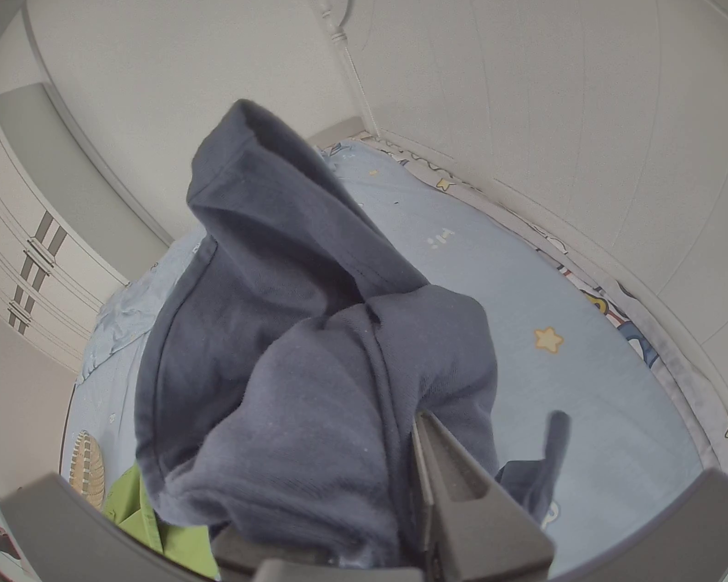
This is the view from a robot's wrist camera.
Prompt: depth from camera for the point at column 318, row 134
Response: 126.3 cm or so.

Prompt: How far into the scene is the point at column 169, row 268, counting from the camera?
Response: It's 70.2 cm away.

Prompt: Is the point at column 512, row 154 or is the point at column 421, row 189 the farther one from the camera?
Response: That's the point at column 421, row 189.

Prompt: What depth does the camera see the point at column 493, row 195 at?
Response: Looks like 41.2 cm.

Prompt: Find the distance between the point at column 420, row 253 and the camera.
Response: That's 40.1 cm.

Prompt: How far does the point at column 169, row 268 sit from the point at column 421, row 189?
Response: Close to 85.4 cm.

